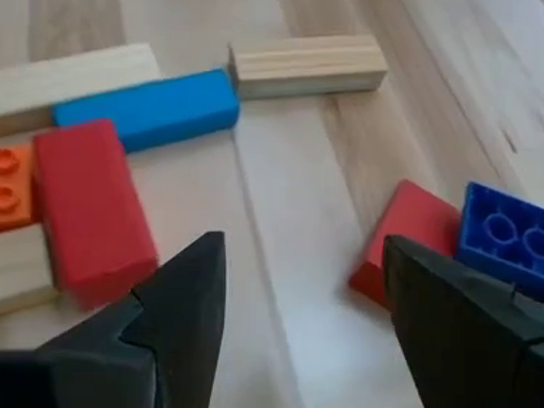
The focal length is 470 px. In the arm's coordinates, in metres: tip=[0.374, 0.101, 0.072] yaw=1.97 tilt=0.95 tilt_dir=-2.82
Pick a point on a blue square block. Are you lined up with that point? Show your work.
Blue square block: at (523, 240)
Spot straight below the gripper: (270, 337)
Error right in the image ≈ 0.096 m
Error up in the image ≈ 0.033 m
Image right, in the arm's axes = (cos(yaw), sin(yaw)) = (cos(1.97), sin(1.97)) = (-0.389, 0.921)
Image up, in the arm's axes = (-sin(yaw), cos(yaw)) = (-0.921, -0.389)
Move = error right * image right + error up * image up = 0.096 * (-0.389, 0.921) + 0.033 * (-0.921, -0.389) = (-0.068, 0.076) m
Target = tip + move = (0.374, 0.101) + (-0.068, 0.076) = (0.306, 0.177) m
Distance to move = sqrt((-0.068)^2 + 0.076^2) = 0.102 m
Lined up (within 0.02 m)? 0.102 >= 0.02, so no
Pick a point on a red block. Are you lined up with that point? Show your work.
Red block: at (94, 204)
Spot straight below the gripper: (270, 337)
Error right in the image ≈ -0.063 m
Error up in the image ≈ 0.033 m
Image right, in the arm's axes = (cos(yaw), sin(yaw)) = (cos(1.97), sin(1.97)) = (-0.389, 0.921)
Image up, in the arm's axes = (-sin(yaw), cos(yaw)) = (-0.921, -0.389)
Move = error right * image right + error up * image up = -0.063 * (-0.389, 0.921) + 0.033 * (-0.921, -0.389) = (-0.006, -0.071) m
Target = tip + move = (0.374, 0.101) + (-0.006, -0.071) = (0.368, 0.030) m
Distance to move = sqrt((-0.006)^2 + (-0.071)^2) = 0.071 m
Lined up (within 0.02 m)? 0.071 >= 0.02, so no
